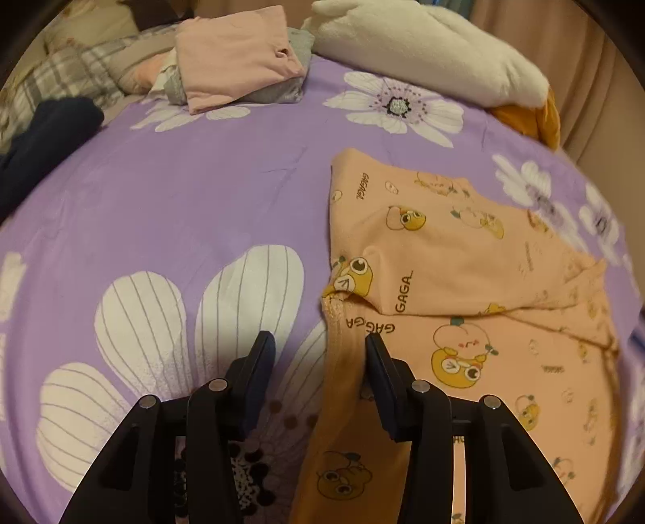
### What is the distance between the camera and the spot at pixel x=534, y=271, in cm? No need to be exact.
The camera is 15 cm from the spot at pixel x=534, y=271.

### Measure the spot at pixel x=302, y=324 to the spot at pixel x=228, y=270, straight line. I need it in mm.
It's about 51 mm.

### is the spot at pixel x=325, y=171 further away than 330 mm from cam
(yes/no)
no

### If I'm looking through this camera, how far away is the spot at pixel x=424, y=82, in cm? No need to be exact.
32 cm or so.

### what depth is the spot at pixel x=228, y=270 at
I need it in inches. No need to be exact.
Around 5 in.

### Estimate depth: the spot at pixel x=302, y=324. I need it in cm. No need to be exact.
That's 12 cm.

